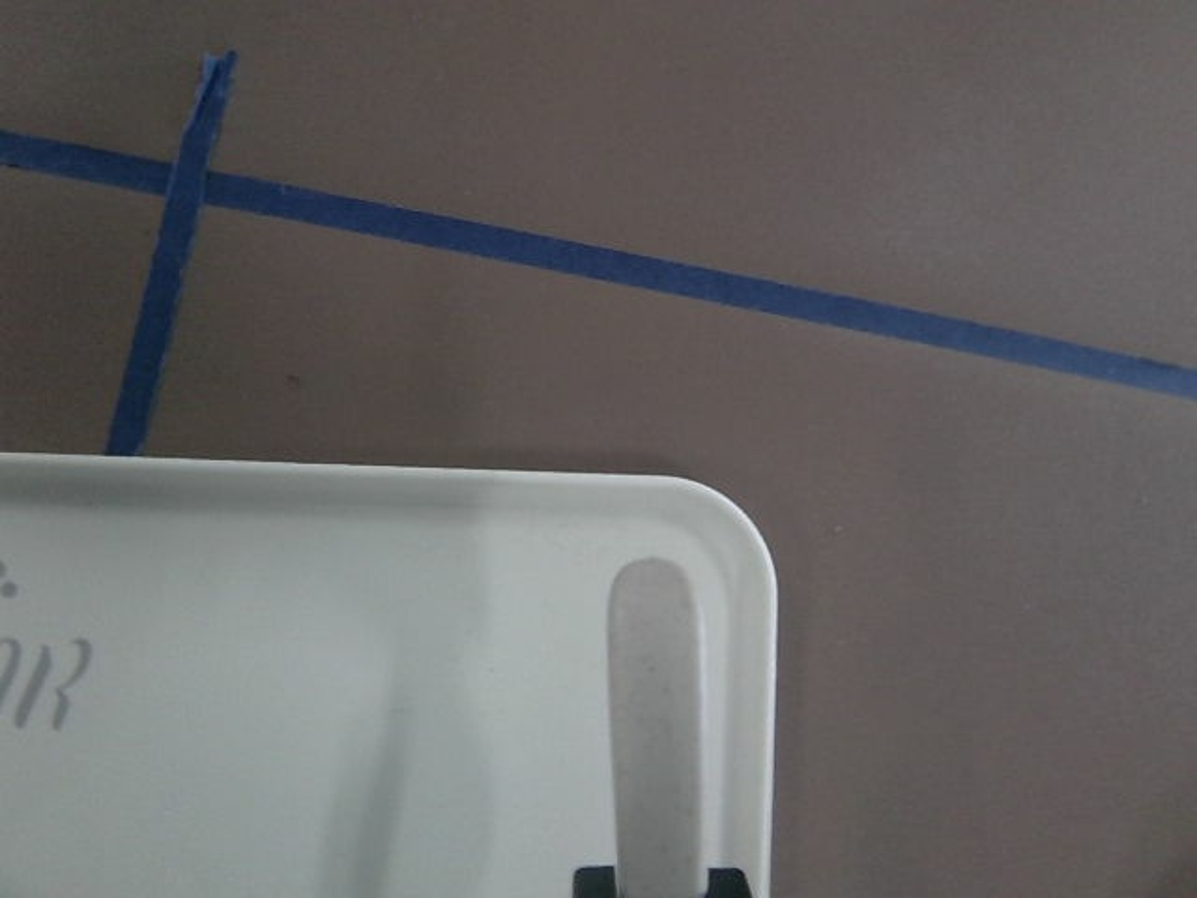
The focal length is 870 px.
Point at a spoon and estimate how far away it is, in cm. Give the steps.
Pixel: (657, 693)
Edges: (611, 730), (701, 727)
Span in pixels = √((701 − 611)² + (730 − 727)²) = 90 px
Physical span ≈ 1.6 cm
Depth = focal length × physical span / span in pixels = 870 × 1.6 / 90 = 15.5 cm
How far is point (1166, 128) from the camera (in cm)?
28.9
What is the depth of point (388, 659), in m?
0.239
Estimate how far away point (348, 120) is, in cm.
25.6
